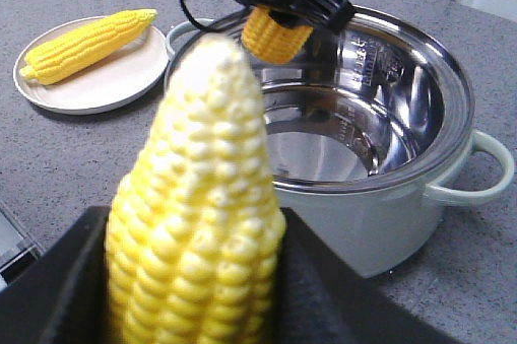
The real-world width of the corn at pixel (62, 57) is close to 2 inches.
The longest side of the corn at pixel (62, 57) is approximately 8 inches.
